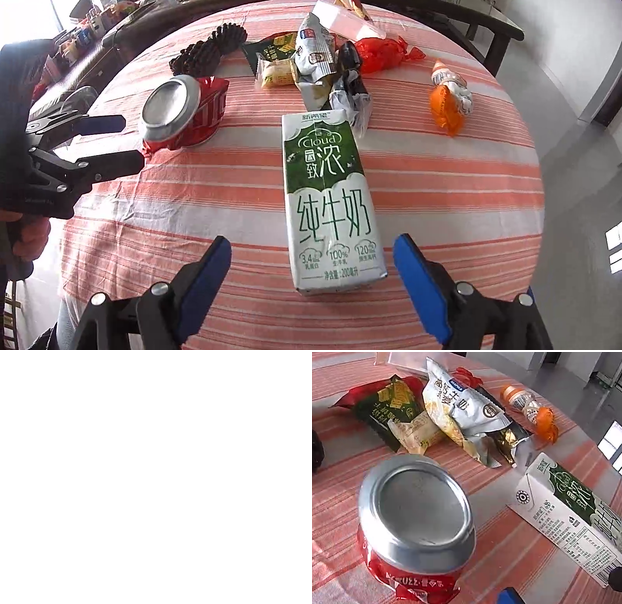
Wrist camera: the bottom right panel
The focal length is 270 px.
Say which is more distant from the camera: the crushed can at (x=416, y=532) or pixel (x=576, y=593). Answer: Pixel (x=576, y=593)
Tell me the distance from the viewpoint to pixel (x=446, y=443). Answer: 26.3 cm
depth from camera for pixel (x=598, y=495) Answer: 31.0 cm
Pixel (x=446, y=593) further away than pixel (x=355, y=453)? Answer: No
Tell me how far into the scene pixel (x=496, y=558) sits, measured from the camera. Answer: 18.6 cm
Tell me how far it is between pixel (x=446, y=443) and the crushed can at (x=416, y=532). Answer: 15.8 cm
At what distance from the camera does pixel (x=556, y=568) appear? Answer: 20.0 cm
